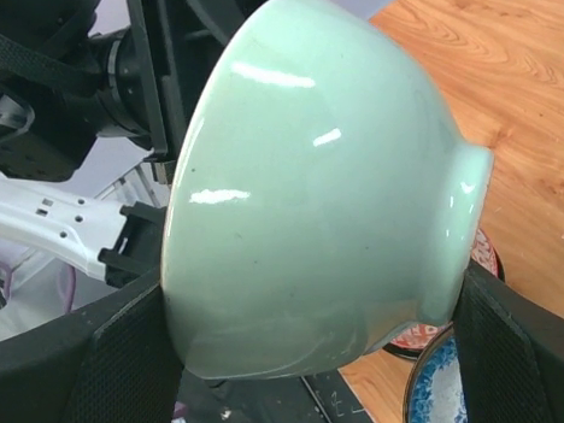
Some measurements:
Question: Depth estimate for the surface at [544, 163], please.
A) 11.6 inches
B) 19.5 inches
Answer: B

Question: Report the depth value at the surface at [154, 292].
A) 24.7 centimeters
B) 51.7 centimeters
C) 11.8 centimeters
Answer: C

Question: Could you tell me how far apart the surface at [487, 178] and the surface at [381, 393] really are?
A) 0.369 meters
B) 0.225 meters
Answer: A

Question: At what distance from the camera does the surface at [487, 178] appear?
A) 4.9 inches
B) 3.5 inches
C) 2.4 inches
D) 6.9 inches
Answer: A

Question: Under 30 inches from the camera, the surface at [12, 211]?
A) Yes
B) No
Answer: A

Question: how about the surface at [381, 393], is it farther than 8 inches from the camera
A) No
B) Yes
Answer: B

